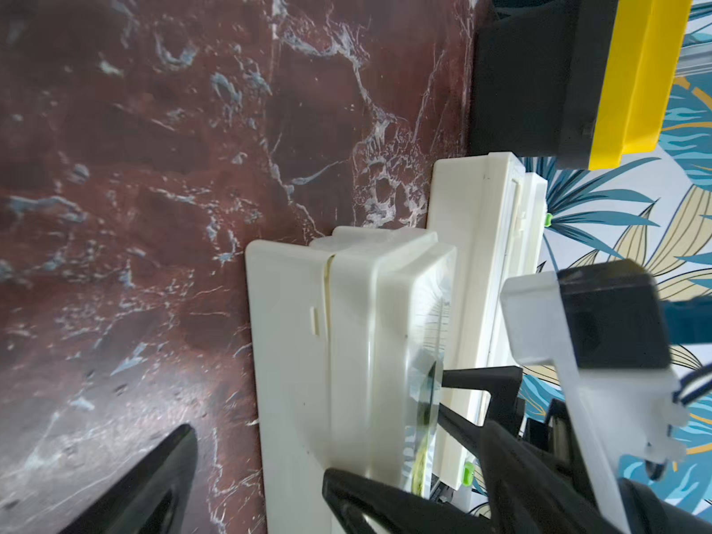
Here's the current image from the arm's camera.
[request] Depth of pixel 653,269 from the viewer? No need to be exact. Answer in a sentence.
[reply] The distance from the camera to pixel 653,269 comes out to 60 cm.
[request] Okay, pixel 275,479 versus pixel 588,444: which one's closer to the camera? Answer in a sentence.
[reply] Of pixel 275,479 and pixel 588,444, the lower depth value goes to pixel 588,444.
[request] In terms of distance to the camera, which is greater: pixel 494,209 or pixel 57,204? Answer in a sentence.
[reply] Comparing pixel 494,209 with pixel 57,204, the object at greater depth is pixel 494,209.
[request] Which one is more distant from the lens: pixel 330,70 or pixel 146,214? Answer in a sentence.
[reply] Of pixel 330,70 and pixel 146,214, the one with the larger depth is pixel 330,70.
